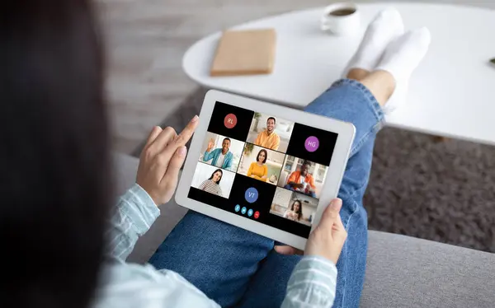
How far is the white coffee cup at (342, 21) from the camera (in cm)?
120.3
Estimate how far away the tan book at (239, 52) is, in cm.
119.2
